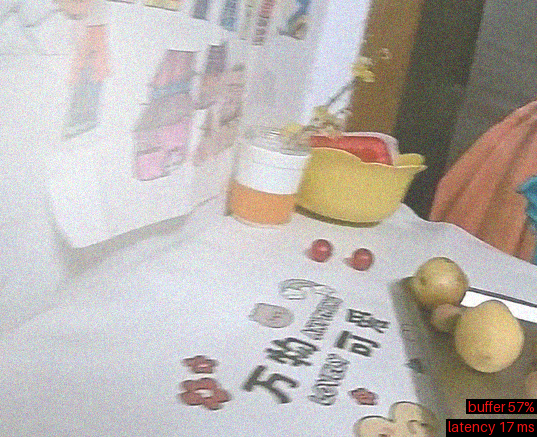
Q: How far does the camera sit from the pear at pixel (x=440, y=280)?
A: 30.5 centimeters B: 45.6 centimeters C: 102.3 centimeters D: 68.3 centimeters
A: B
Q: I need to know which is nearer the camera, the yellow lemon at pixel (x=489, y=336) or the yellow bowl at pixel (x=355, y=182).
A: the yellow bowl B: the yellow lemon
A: B
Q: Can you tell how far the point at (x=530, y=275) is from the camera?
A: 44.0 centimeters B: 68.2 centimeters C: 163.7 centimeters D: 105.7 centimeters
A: B
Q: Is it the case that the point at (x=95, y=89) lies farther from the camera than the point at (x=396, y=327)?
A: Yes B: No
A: B
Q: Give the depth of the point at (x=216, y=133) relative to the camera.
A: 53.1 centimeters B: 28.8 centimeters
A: A
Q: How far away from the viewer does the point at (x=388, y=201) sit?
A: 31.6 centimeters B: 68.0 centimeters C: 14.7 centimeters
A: B
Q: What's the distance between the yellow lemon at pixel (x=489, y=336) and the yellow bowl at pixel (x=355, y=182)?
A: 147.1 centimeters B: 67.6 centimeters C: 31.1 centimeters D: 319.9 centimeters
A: C
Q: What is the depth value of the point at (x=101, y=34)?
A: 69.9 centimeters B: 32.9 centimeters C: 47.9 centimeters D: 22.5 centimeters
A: B
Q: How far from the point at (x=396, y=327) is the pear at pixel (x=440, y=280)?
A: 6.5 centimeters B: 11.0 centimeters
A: A
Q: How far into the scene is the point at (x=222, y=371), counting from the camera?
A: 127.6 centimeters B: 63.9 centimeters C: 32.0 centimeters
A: C
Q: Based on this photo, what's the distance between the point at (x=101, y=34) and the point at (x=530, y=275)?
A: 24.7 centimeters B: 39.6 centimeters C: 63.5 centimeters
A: C
